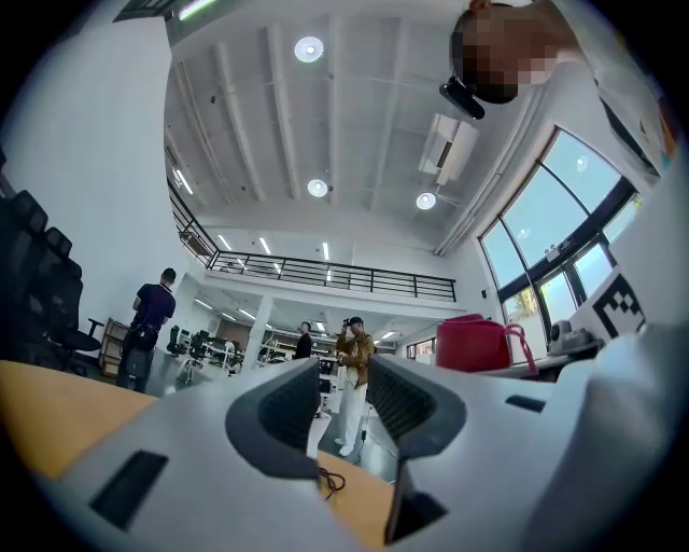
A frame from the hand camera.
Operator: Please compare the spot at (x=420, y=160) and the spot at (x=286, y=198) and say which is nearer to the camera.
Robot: the spot at (x=420, y=160)
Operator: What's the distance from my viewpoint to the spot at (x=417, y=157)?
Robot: about 3.53 m
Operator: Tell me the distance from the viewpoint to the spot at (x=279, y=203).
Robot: about 5.32 m
